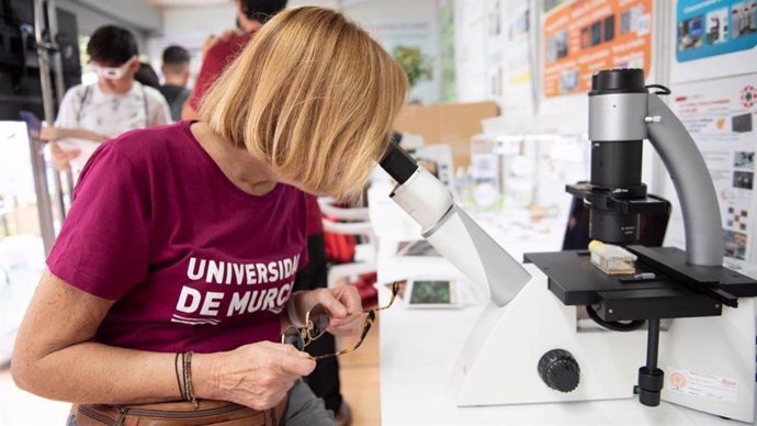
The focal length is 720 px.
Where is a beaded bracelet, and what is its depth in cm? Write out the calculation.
Location: (189, 379)
Endpoints: (185, 352), (194, 408)
Apparent size = sqrt((194 - 185)^2 + (408 - 352)^2) = 57 px
True size: about 6.0 cm
Depth = focal length * true size / apparent size = 720 * 6.0 / 57 = 75.8 cm
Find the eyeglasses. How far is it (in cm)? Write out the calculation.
Location: (321, 324)
Endpoints: (281, 342), (396, 296)
Apparent size = sqrt((396 - 281)^2 + (342 - 296)^2) = 124 px
True size: about 14.6 cm
Depth = focal length * true size / apparent size = 720 * 14.6 / 124 = 84.8 cm
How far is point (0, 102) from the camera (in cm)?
141.7
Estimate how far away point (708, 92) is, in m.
0.995
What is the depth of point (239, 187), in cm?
86.2
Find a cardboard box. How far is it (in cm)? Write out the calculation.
Location: (448, 125)
Endpoints: (395, 123), (498, 114)
Apparent size = sqrt((498 - 395)^2 + (123 - 114)^2) = 103 px
True size: about 34.8 cm
Depth = focal length * true size / apparent size = 720 * 34.8 / 103 = 243.3 cm
